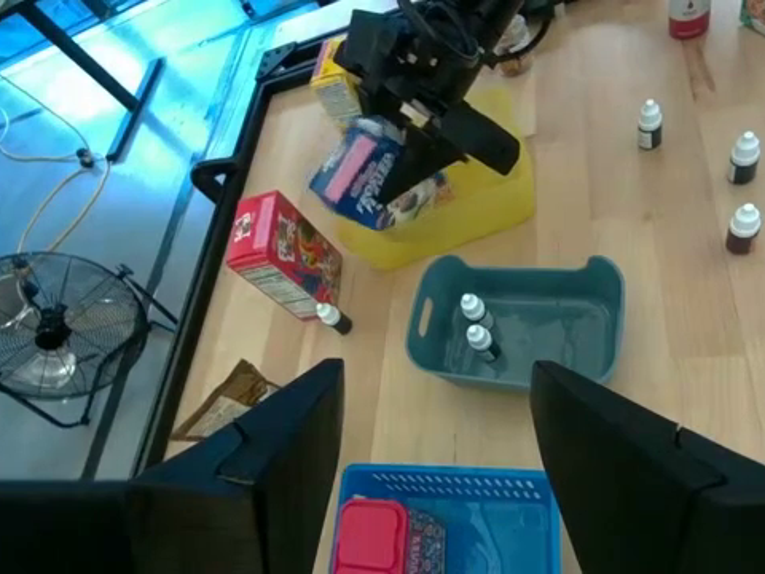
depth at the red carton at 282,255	0.452 metres
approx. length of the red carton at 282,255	0.121 metres
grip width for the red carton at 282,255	0.079 metres
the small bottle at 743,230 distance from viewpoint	0.363 metres
